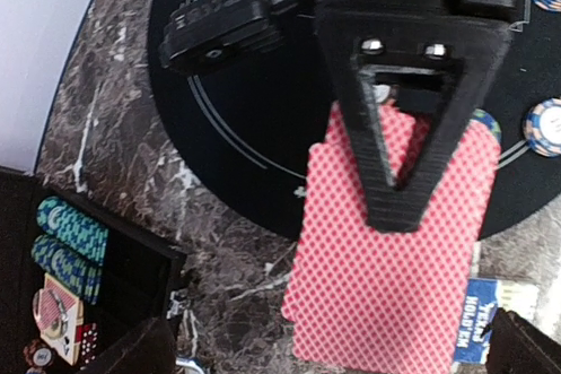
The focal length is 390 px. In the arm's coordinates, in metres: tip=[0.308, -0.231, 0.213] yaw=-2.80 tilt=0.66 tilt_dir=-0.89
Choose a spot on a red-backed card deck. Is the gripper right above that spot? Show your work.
Red-backed card deck: at (373, 299)
Where the gripper would land: (361, 303)
Offset right in the picture ≈ 0.005 m
Offset up in the picture ≈ 0.001 m
Picture right, in the arm's axes = (cos(yaw), sin(yaw)) = (cos(-2.80), sin(-2.80)) = (-0.942, -0.335)
Picture up, in the arm's axes = (-sin(yaw), cos(yaw)) = (0.335, -0.942)
Move = offset right × picture right + offset up × picture up = 0.005 × (-0.942, -0.335) + 0.001 × (0.335, -0.942) = (-0.004, -0.003) m
Goal = tip + move = (0.308, -0.231) + (-0.004, -0.003) = (0.304, -0.234) m
Length of the move = √((-0.004)² + (-0.003)²) = 0.005 m
Lined up (within 0.02 m)? 0.005 < 0.02, so yes
